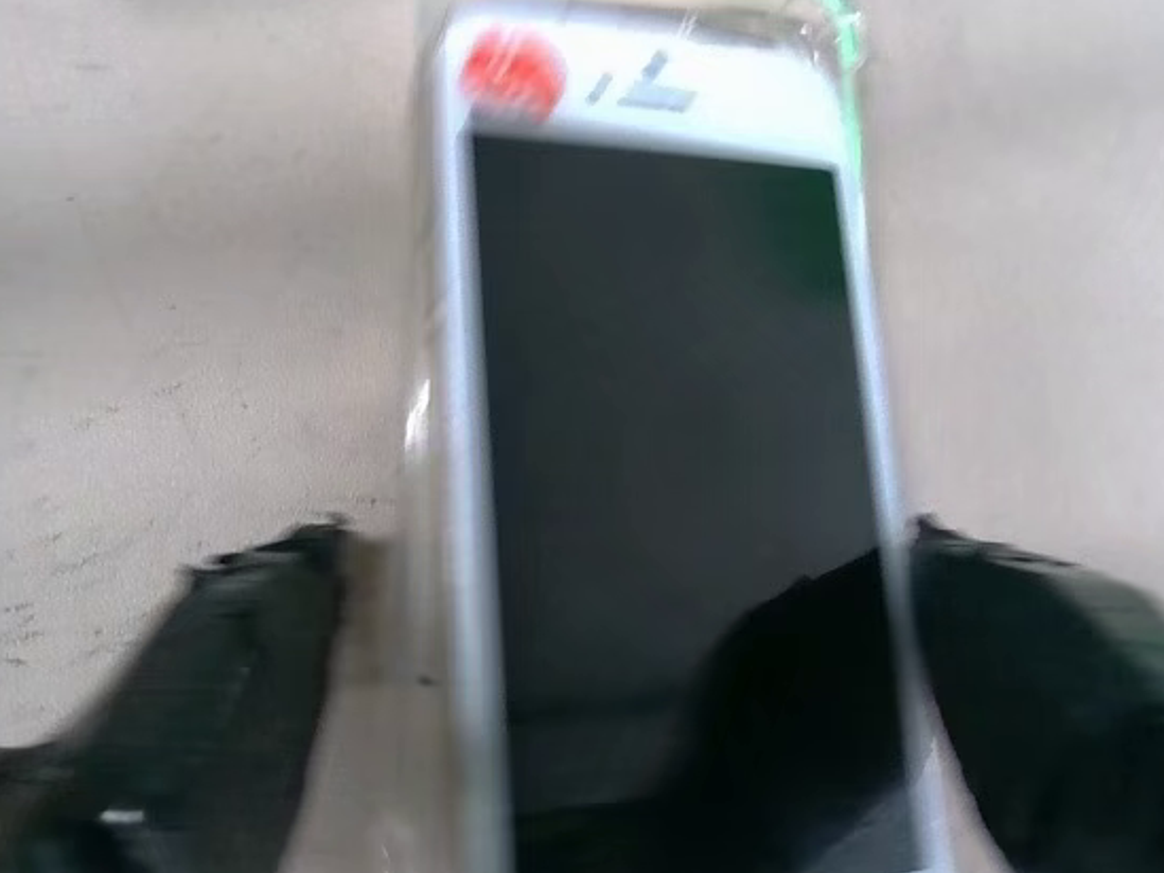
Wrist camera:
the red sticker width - 0.5 inches
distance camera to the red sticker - 4.0 inches
